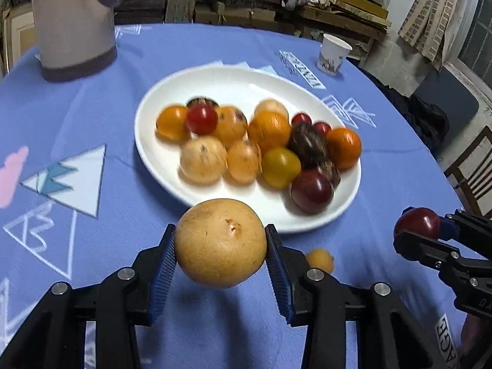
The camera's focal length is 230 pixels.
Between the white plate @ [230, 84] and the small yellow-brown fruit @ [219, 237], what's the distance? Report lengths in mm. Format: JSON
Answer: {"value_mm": 273}
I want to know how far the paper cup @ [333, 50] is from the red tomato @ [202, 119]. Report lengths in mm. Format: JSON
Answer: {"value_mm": 407}
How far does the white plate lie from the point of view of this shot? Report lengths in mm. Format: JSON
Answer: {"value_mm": 321}
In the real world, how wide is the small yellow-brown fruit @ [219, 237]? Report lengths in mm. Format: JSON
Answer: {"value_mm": 42}
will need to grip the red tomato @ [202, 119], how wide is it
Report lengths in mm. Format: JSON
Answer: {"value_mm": 29}
